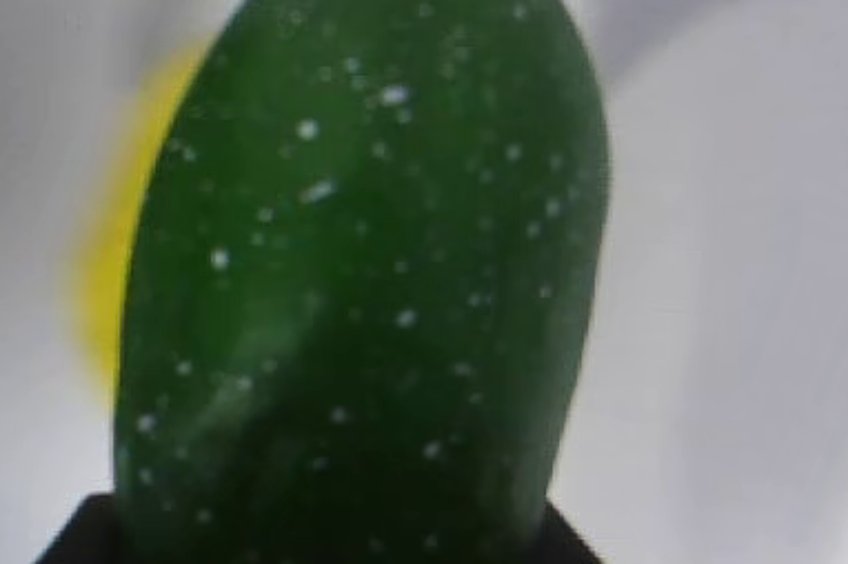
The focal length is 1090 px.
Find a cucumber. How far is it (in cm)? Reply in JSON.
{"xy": [365, 258], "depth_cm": 8.1}
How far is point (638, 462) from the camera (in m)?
0.18
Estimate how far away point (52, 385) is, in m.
0.22
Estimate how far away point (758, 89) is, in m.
0.16
